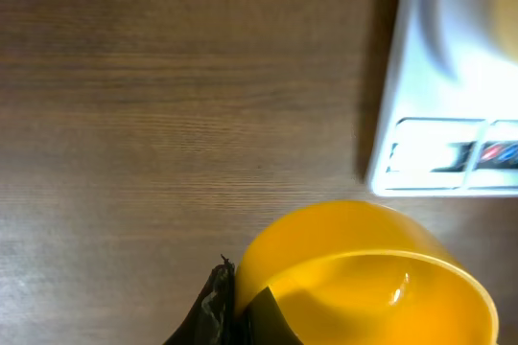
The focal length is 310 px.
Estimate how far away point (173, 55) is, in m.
0.20
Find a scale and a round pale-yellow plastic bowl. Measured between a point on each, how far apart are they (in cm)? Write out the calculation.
Scale: at (463, 137), depth ~ 22.7 cm
Round pale-yellow plastic bowl: at (369, 286), depth ~ 11.1 cm
Gap in the image plane ~ 13.5 cm
Depth gap = 22.7 - 11.1 = 11.6 cm
Distance = sqrt(gap in the image plane**2 + depth gap**2) = sqrt(13.5**2 + 11.6**2) = 17.8 cm
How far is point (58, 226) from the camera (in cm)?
23.0
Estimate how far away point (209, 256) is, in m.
0.25
